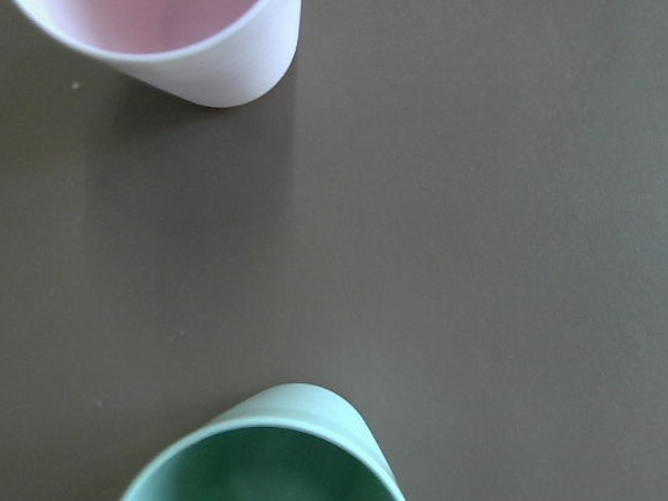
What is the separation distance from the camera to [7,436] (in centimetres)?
21.4

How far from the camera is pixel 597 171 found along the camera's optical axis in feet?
0.68

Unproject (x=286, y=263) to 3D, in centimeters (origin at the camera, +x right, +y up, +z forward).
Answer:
(-1.8, -0.5, 21.1)

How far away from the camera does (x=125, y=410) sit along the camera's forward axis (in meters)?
0.21

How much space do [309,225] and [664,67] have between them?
0.470 ft

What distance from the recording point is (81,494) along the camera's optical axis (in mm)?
213

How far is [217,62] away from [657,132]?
161mm

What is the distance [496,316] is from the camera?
0.21 metres

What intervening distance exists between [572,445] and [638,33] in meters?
0.15

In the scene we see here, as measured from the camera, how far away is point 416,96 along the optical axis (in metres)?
0.21

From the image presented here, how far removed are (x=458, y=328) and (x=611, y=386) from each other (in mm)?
60

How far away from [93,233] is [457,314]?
14.1cm

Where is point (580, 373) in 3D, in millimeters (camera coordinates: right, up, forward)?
(90, -45, 206)

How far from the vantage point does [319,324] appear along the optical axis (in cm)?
21.0

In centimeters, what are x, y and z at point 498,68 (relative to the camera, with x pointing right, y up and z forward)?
(6.1, 6.8, 20.8)

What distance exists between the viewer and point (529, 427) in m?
0.21

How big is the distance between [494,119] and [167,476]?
6.39 inches

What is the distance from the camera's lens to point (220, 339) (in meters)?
0.21
